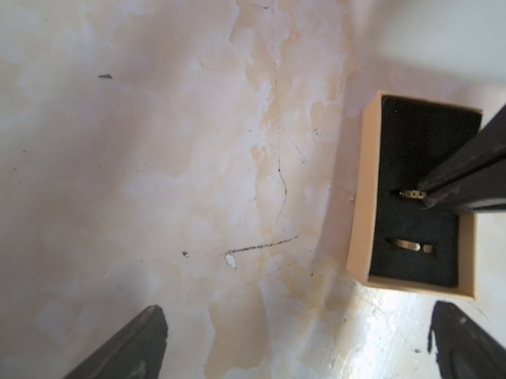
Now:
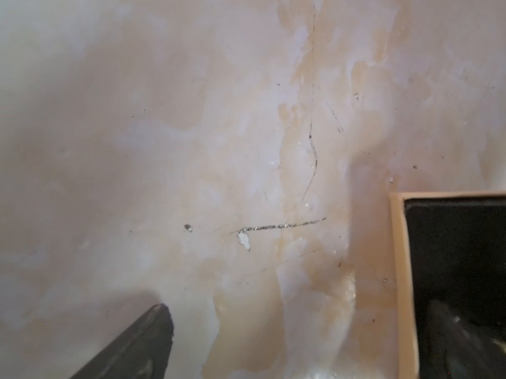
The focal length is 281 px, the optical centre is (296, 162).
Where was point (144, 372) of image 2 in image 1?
on the gripper
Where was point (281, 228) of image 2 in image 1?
[260, 247]
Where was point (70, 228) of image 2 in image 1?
[95, 262]
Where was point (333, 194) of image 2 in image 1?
[302, 216]
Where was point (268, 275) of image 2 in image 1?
[252, 288]
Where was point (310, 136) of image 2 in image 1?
[279, 170]
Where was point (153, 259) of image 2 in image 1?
[159, 281]
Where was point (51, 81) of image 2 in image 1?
[75, 151]
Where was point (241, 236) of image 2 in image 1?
[228, 257]
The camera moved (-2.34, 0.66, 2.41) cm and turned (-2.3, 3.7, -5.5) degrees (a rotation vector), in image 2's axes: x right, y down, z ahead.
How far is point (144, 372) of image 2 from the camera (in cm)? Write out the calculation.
Match in image 1: it moves with the camera, so can't triangulate
Depth ≈ 8.2 cm
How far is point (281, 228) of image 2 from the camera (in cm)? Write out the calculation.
Match in image 1: (260, 247)
Lens distortion: small
With the camera's turn undone = (260, 247) rotated by (2.3, -3.7, 5.5) degrees = (234, 231)
Shift in x = 234 − 281 = -47 px
Pixels from centre = 234 − 296 = -62 px
Depth = (focal length × move right − pixels from centre × move ahead) / shift = (281 × (-2.34) − (-62) × 2.41) / (-47) = (-657.54 − (-149.42)) / (-47) = -508.12 / (-47) = 10.8 cm
